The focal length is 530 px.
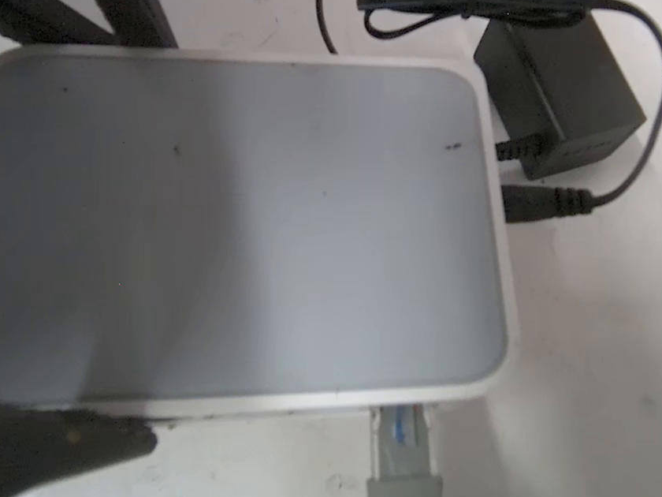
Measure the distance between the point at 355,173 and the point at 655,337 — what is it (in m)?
0.121

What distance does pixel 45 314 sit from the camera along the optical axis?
0.094 m

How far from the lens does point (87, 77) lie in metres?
0.111

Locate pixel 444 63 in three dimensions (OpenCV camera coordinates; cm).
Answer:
(2.4, -3.6, 10.8)

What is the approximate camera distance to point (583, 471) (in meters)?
0.142

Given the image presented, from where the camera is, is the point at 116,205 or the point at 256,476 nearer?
the point at 116,205

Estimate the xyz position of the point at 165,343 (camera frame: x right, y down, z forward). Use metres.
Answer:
(-0.026, 0.014, 0.091)

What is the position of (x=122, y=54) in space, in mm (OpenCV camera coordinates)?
(-40, -36, 113)

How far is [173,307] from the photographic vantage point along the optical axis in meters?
0.093

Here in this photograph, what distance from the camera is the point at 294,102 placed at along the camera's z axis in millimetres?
107

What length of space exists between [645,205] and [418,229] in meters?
0.123

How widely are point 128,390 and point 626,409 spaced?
13.6cm

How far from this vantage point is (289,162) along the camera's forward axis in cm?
10.2

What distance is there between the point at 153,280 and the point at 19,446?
1.24 inches

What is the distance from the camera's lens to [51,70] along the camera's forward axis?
0.112m

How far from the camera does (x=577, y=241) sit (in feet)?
0.546

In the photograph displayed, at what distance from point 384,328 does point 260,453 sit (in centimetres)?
6.4

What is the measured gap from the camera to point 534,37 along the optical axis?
154 mm

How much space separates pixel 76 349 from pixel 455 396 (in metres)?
0.062

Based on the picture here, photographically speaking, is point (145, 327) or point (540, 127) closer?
point (145, 327)

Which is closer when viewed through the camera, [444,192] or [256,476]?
[444,192]
